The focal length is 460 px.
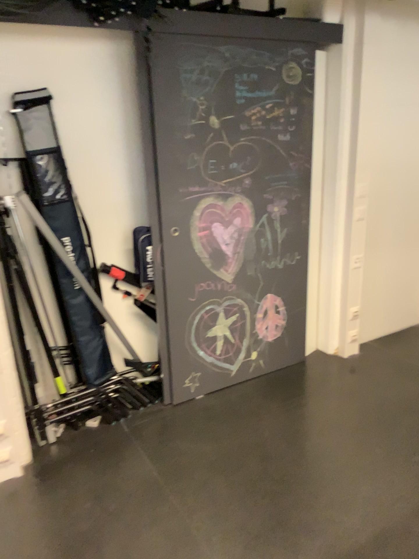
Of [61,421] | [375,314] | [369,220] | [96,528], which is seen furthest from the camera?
[375,314]

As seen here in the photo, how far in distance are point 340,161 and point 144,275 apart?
55.4 inches

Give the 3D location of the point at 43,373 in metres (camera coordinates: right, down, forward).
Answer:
(-0.94, 0.57, 2.62)

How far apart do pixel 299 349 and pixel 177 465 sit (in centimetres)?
131

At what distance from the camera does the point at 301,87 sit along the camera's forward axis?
107 inches

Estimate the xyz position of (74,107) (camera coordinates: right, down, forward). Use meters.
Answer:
(-0.69, -0.85, 2.36)

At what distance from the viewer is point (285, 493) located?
205 centimetres

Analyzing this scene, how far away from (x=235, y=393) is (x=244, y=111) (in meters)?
1.67

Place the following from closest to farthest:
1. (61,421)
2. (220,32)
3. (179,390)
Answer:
(220,32) → (61,421) → (179,390)

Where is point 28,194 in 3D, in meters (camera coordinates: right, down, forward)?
(-0.90, -0.39, 2.29)

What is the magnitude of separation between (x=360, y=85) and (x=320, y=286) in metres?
1.29

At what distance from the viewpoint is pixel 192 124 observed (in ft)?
7.84

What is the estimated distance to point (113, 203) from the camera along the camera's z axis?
2588 mm

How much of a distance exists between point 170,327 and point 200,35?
5.04ft

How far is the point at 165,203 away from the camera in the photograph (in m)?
2.43

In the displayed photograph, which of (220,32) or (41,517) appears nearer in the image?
(41,517)

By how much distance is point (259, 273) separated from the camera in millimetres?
2846

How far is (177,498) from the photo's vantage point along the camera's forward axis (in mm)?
2055

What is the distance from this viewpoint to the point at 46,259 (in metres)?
2.47

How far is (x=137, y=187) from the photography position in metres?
2.57

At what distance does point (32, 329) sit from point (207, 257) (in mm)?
1041

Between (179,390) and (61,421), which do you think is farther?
(179,390)

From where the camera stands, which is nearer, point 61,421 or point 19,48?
point 19,48
